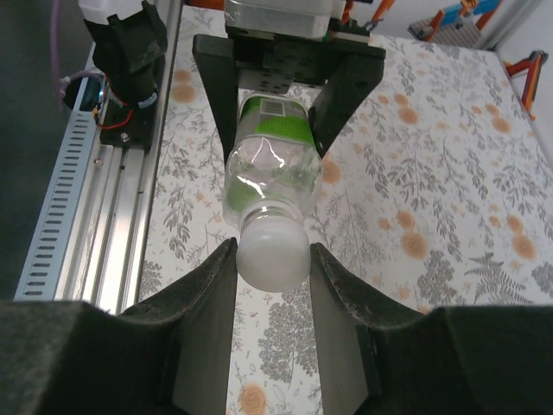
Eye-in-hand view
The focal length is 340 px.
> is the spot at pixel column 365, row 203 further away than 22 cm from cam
Yes.
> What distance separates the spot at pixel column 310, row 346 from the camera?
Roughly 41.3 cm from the viewpoint.
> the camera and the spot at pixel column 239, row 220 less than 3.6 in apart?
No.
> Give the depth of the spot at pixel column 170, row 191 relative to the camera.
Its depth is about 47.4 cm.
